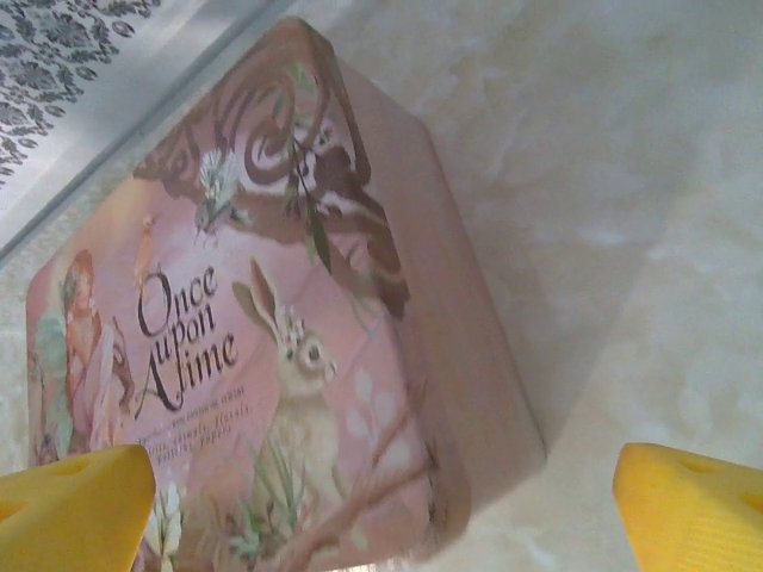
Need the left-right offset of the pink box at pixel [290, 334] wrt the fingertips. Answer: 0.028 meters to the left
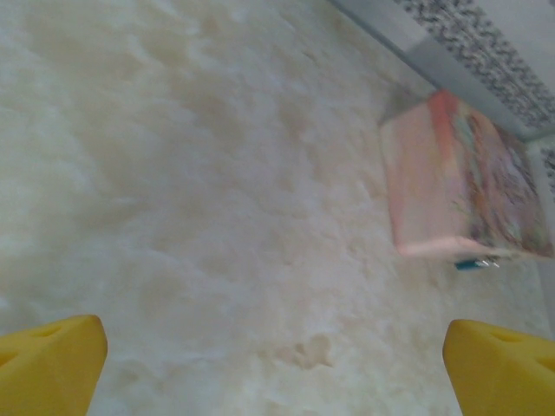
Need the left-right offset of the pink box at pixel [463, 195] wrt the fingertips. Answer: 0.186 meters to the right
